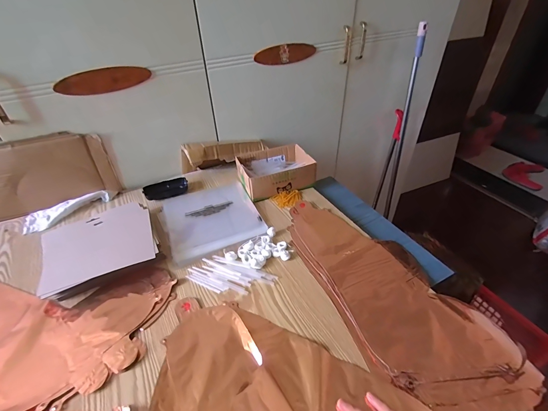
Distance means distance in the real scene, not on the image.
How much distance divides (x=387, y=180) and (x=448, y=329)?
0.89 metres

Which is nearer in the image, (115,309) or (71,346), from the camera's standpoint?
(71,346)

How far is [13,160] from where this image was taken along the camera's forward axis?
630mm

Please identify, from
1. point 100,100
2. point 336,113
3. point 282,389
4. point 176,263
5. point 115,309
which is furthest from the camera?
point 336,113

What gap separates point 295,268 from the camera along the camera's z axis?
1.824 ft

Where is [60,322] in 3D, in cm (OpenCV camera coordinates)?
(-35.9, 19.6, 47.9)

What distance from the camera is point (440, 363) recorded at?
1.348 feet

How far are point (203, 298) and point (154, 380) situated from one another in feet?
0.46

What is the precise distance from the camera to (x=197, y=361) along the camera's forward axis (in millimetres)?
426

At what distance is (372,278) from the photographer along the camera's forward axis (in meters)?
0.53

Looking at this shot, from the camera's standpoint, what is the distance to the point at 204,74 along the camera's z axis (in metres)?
0.74

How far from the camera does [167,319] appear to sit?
0.48m

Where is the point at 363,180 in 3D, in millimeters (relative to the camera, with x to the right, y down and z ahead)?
(396, -109, 1266)

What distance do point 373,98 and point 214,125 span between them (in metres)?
0.62

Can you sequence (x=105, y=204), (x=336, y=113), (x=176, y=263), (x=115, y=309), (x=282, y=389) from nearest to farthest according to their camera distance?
(x=282, y=389)
(x=115, y=309)
(x=176, y=263)
(x=105, y=204)
(x=336, y=113)

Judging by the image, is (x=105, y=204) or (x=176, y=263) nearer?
(x=176, y=263)

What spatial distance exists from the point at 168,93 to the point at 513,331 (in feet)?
3.56

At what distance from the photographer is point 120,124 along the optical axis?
703mm

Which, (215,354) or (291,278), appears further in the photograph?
(291,278)

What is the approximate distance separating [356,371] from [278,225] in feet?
1.09

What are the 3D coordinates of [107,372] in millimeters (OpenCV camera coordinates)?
(-244, 244, 417)

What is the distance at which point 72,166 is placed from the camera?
70.2 centimetres

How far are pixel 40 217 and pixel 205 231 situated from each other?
0.41 metres
